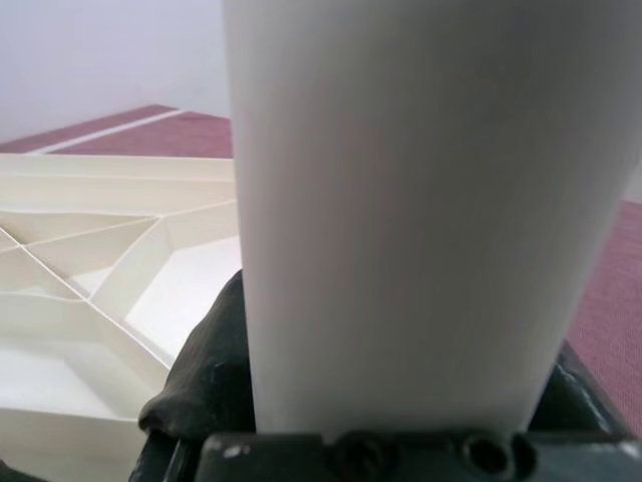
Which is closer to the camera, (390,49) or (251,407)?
(390,49)

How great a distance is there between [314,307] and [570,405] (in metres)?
0.046

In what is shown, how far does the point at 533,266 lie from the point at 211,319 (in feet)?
0.170

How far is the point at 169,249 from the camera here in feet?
0.977

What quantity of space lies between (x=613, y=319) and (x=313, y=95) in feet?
0.962

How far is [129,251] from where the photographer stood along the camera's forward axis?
255 millimetres

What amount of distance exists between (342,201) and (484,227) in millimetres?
18

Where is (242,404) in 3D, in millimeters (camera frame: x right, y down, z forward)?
(-13, 27, 66)

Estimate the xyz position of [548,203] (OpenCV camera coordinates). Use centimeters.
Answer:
(2.8, -0.4, 5.1)

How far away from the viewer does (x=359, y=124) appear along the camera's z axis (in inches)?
1.93

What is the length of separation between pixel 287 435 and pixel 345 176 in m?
0.038

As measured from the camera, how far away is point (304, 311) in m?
0.062

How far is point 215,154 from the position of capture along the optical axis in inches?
20.53

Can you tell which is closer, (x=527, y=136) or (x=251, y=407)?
(x=527, y=136)

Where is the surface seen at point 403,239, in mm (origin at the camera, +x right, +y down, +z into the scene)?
(11, 0, 54)

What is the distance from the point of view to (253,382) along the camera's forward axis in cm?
6.9

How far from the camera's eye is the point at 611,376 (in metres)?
0.223

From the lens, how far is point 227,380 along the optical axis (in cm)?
6.6

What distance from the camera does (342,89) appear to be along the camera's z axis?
0.048 meters

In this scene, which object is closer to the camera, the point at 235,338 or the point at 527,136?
the point at 527,136
